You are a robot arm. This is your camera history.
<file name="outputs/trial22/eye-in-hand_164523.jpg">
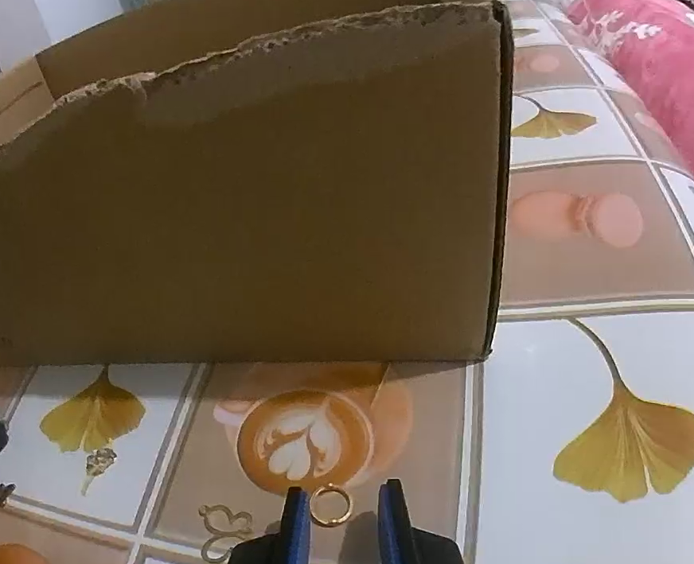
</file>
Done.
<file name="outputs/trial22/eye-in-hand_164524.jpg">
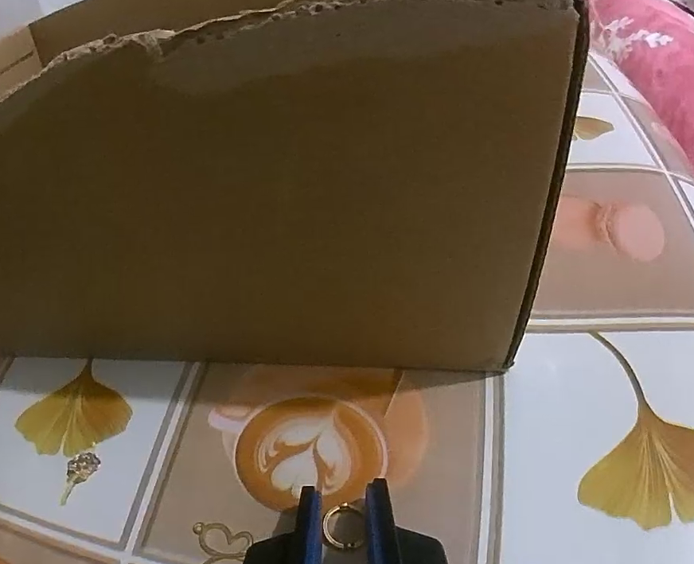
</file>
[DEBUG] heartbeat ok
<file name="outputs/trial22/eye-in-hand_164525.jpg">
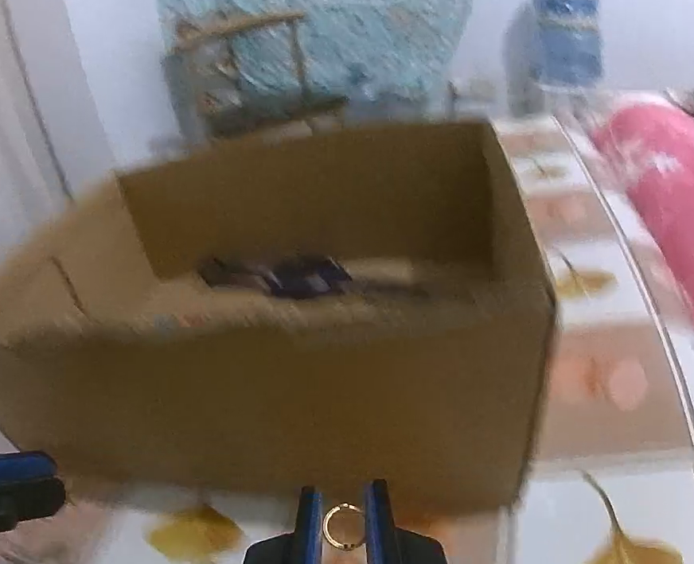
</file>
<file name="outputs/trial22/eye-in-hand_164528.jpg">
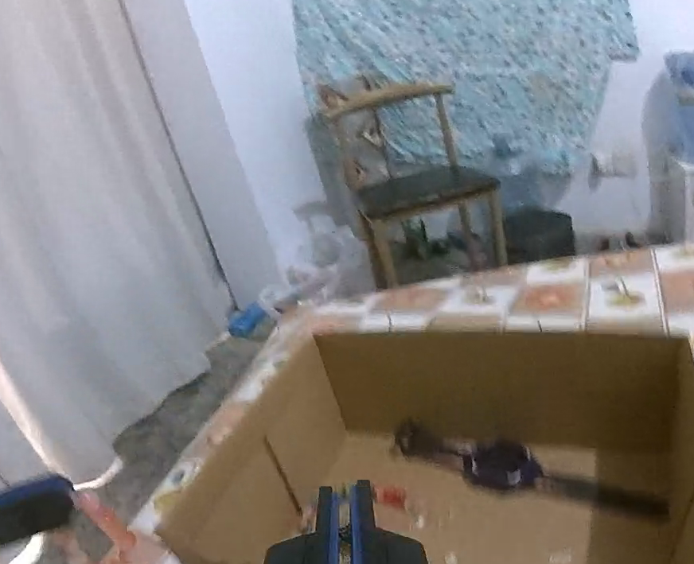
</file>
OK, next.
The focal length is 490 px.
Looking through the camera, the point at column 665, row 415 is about 297 mm away.
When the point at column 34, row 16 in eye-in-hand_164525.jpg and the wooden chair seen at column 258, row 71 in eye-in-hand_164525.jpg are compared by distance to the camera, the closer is the point at column 34, row 16 in eye-in-hand_164525.jpg.
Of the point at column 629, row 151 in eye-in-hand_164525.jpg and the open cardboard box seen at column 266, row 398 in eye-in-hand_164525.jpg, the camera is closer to the open cardboard box seen at column 266, row 398 in eye-in-hand_164525.jpg.
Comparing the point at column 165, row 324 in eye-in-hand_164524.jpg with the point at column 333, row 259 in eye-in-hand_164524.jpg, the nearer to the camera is the point at column 333, row 259 in eye-in-hand_164524.jpg.
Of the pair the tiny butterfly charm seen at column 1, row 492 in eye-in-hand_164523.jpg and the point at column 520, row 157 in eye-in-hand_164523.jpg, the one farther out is the point at column 520, row 157 in eye-in-hand_164523.jpg.
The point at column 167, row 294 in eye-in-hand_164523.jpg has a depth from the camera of 151 mm.
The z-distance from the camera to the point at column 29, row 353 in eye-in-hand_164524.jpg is 171 mm.
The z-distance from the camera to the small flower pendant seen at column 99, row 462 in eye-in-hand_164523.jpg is 151 mm.
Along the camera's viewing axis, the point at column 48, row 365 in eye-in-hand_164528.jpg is 1199 mm out.
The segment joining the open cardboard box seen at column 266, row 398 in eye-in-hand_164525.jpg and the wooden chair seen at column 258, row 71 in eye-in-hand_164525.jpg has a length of 1971 mm.
